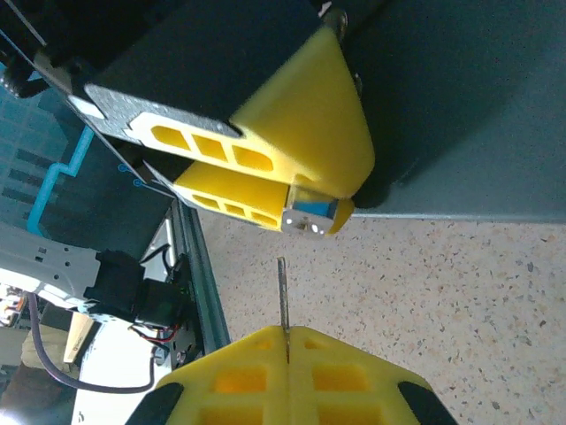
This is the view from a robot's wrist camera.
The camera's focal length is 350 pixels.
Of the surface at (166, 45) and the surface at (141, 164), the more remote from the camera is the surface at (141, 164).
The camera is separated from the surface at (467, 121) by 7.9 cm.
The surface at (442, 135) has a depth from the camera of 8.4 cm.
The camera is separated from the surface at (110, 119) by 9.3 cm.
Measured from the camera, the surface at (110, 341) is 80.6 cm away.
The camera sees the surface at (410, 283) at a depth of 24.0 cm.
